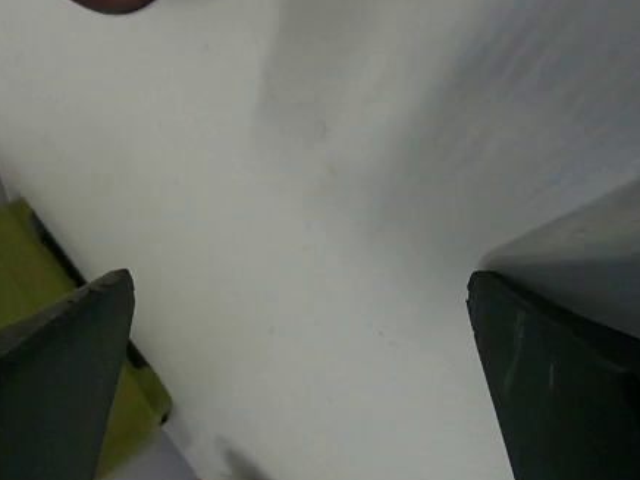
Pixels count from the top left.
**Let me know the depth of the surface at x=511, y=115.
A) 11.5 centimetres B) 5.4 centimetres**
A) 11.5 centimetres

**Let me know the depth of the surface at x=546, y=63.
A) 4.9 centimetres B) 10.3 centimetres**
B) 10.3 centimetres

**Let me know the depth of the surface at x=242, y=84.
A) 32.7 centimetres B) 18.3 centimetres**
B) 18.3 centimetres

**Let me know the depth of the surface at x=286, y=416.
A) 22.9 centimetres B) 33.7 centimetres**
B) 33.7 centimetres

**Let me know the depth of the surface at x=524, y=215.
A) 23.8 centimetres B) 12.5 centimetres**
B) 12.5 centimetres

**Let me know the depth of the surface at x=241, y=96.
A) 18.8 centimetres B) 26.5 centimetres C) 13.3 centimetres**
A) 18.8 centimetres

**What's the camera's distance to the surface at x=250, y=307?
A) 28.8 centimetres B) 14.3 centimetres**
A) 28.8 centimetres

